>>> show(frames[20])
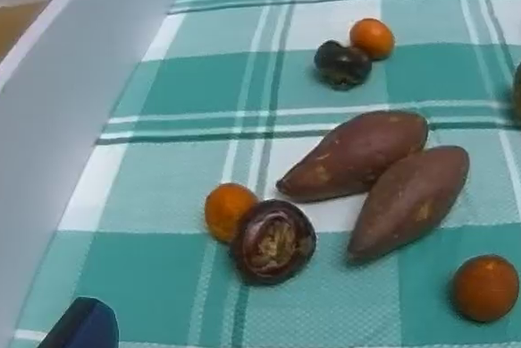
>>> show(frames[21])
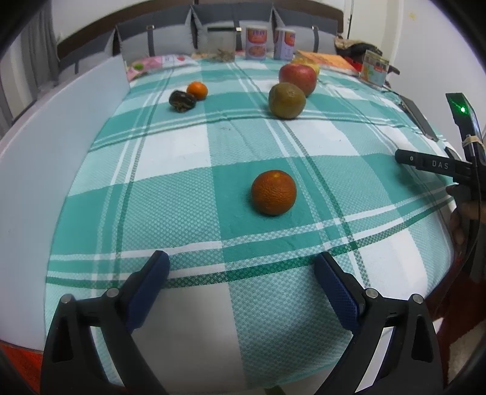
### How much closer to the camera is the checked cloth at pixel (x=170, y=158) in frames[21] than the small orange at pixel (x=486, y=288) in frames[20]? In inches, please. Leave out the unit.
2.6

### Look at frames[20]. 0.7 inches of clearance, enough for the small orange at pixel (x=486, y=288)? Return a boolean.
False

